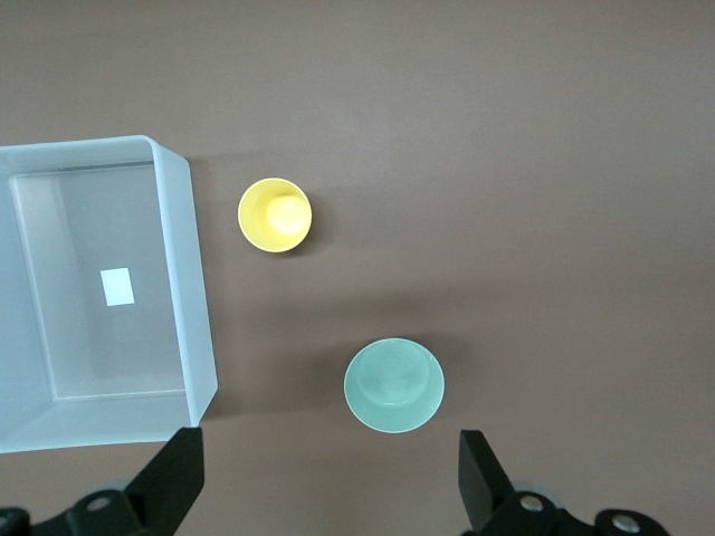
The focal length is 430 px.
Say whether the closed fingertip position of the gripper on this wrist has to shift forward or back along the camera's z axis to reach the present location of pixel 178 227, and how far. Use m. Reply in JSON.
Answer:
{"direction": "forward", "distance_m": 0.304}

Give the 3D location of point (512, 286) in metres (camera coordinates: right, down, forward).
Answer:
(0.191, 0.017, 0.547)

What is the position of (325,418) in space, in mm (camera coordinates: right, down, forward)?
(-47, 193, 575)

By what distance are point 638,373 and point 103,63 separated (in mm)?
773

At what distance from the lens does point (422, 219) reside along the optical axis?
535 millimetres

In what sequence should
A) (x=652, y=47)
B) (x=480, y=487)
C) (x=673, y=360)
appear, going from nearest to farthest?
(x=480, y=487) < (x=652, y=47) < (x=673, y=360)

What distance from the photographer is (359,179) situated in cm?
52.8

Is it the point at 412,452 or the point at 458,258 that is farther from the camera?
the point at 412,452

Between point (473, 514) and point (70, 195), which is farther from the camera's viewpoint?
point (70, 195)

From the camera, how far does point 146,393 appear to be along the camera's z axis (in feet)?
1.870

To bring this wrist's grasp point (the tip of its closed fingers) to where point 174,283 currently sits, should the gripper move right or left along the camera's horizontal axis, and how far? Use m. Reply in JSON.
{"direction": "left", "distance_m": 0.184}

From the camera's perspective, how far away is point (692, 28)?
501mm

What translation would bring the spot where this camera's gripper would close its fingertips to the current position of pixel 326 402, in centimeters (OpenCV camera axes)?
(-3.5, 10.9, 40.7)

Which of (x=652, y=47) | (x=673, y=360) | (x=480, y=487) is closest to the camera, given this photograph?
(x=480, y=487)

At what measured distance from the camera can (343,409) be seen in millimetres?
573

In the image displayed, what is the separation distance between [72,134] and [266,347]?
35.2 centimetres

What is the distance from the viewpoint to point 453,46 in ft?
1.656

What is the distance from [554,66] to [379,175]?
0.797ft

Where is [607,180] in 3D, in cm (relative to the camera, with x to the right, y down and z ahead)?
(30.2, -11.4, 52.7)

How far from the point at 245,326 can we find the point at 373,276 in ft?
0.582

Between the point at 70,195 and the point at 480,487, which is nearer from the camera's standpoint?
the point at 480,487

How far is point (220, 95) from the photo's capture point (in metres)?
0.514

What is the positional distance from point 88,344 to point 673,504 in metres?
0.816

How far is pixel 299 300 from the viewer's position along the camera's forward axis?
1.809ft

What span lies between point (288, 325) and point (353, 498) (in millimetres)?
259

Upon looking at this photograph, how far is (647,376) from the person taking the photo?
0.564 metres

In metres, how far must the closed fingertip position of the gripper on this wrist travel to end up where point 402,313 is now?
0.394
